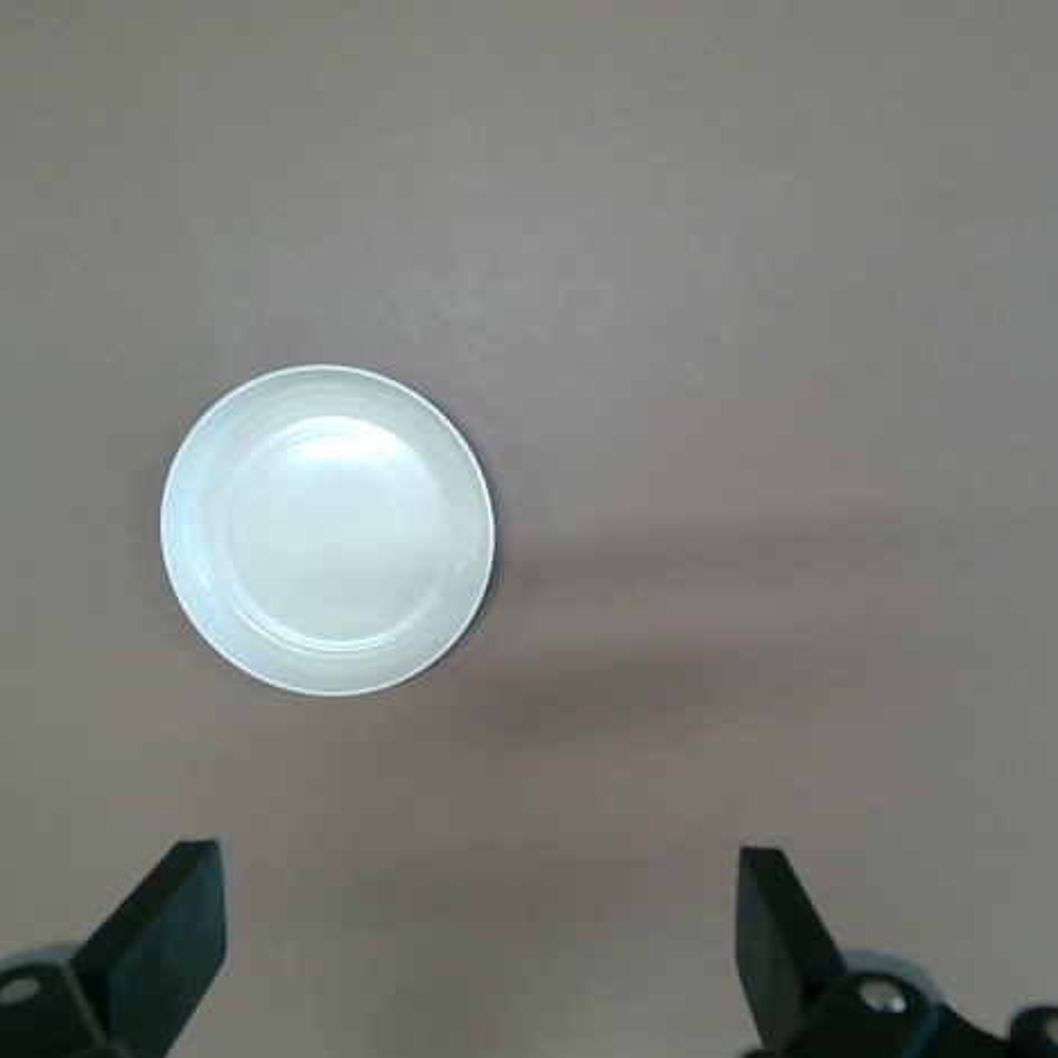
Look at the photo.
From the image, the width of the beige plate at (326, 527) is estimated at 19.8 centimetres.
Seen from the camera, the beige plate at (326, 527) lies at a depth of 53.7 centimetres.
